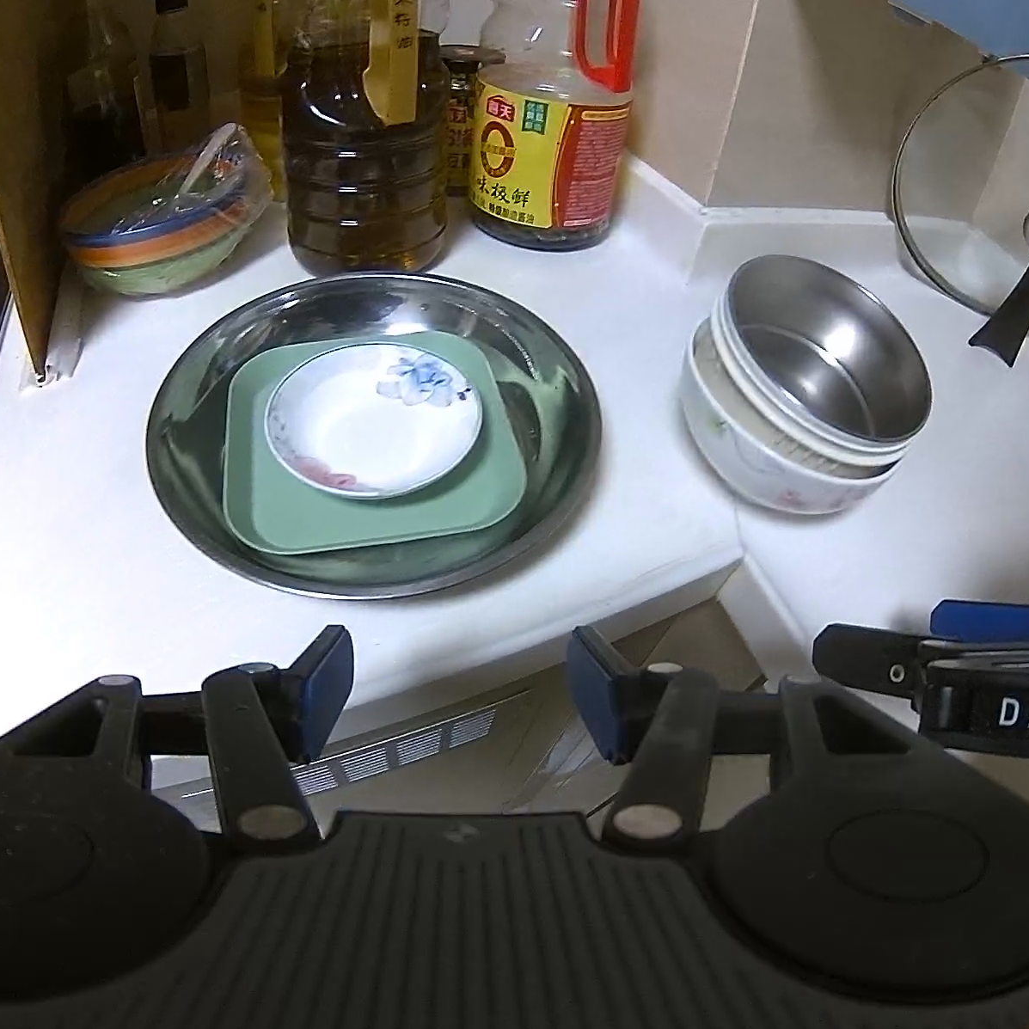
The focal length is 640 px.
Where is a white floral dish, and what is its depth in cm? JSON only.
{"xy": [369, 420], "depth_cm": 32.1}
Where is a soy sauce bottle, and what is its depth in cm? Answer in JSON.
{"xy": [101, 110], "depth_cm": 40.0}
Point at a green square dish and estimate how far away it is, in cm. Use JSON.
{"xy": [278, 514], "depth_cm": 28.3}
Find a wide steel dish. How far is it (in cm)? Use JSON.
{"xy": [550, 401], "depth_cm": 30.9}
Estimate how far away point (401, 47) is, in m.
0.29
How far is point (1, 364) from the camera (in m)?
0.35
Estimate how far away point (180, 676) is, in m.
0.23
